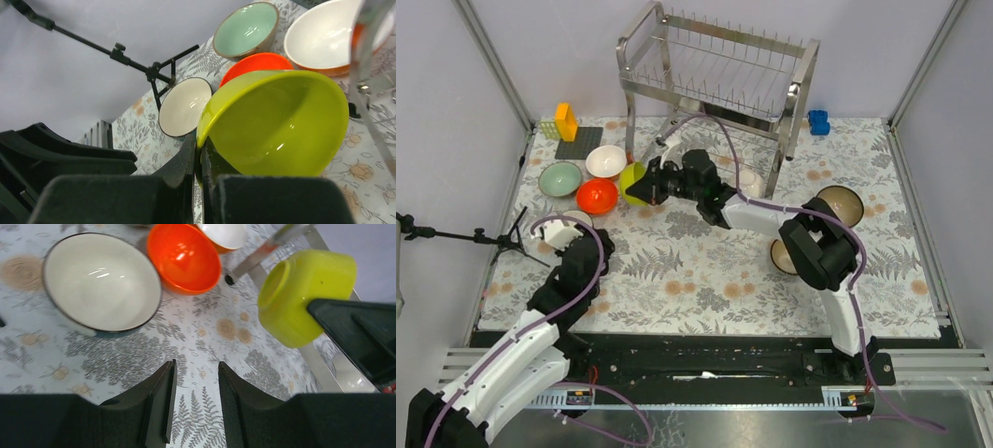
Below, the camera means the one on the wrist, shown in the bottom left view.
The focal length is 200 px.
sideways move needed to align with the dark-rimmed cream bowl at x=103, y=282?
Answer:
left 12.4cm
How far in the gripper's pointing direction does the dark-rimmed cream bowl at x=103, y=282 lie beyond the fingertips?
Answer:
14.3cm
